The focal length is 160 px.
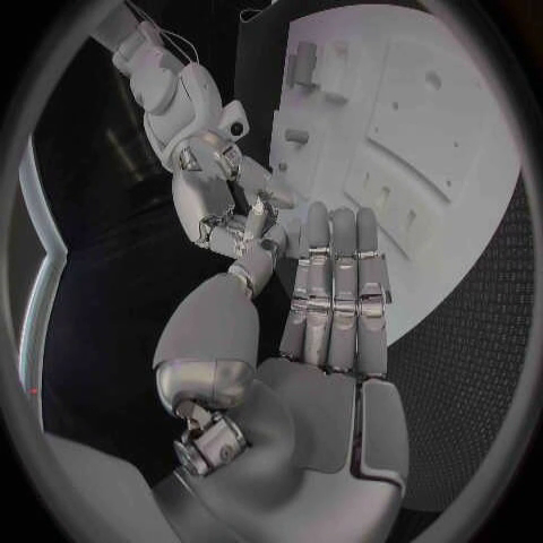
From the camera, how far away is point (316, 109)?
0.185 m

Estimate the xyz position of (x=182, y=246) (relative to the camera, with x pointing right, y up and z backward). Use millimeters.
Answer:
(-693, 154, -1034)

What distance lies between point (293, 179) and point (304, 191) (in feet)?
0.117

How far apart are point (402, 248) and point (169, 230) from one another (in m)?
1.464

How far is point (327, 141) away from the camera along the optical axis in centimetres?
19.0

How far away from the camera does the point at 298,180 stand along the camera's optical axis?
10.22 inches

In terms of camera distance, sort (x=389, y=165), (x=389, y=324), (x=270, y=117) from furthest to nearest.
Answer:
(x=270, y=117) → (x=389, y=324) → (x=389, y=165)

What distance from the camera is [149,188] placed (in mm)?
1152

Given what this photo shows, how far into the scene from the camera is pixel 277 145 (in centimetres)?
28.3

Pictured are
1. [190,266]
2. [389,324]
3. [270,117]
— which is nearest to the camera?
[389,324]

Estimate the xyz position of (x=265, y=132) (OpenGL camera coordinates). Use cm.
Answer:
(-2.4, 28.3, -33.2)

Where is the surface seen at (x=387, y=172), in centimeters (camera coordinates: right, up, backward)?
(12.4, 8.7, -12.9)

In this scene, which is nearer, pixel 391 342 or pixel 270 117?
pixel 391 342

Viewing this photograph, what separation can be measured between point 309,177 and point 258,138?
0.243 m

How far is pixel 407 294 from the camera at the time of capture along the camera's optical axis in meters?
0.144

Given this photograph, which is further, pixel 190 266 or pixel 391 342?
pixel 190 266

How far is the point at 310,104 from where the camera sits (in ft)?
0.623

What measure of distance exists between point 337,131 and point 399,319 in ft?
0.722

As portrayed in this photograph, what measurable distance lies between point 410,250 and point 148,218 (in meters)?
1.803

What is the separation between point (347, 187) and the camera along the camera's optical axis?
181 millimetres

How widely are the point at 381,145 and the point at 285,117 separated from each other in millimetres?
197

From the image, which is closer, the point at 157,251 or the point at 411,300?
the point at 411,300

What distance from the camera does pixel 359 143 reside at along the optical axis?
14.9 cm
